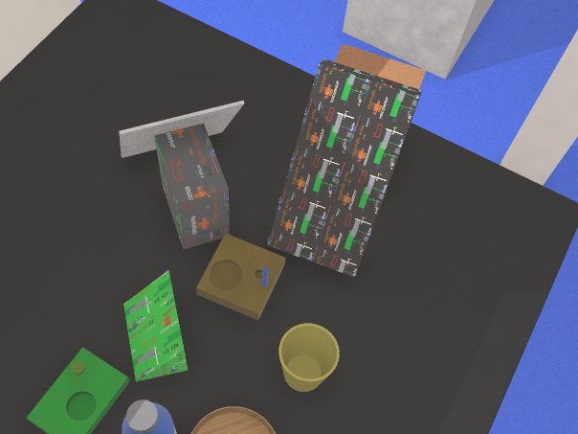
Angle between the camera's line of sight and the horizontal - 60°
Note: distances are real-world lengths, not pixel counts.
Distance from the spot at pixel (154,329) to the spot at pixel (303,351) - 0.188m
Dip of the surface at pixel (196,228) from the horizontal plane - 90°
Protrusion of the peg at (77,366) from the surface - 0.006m
